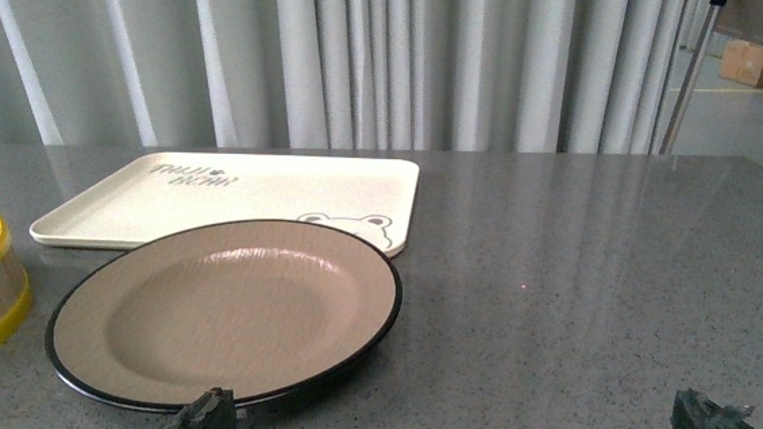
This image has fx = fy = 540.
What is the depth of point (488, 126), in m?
0.79
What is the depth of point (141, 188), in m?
0.65
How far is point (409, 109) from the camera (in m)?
0.77
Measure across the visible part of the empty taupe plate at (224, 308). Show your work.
Real size ≈ 21.4 cm
Opposite edges: (45, 347), (401, 285)
Size in the image = √((401 − 45)² + (347 − 285)²) = 361 px
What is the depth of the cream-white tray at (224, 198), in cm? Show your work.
Real size ≈ 37.4 cm
Opposite edges: (71, 198), (412, 208)
Size in the image = √((412 − 71)² + (208 − 198)²) = 341 px
Depth = focal length × real size / size in the image = 540 × 37.4 / 341 = 59.2 cm
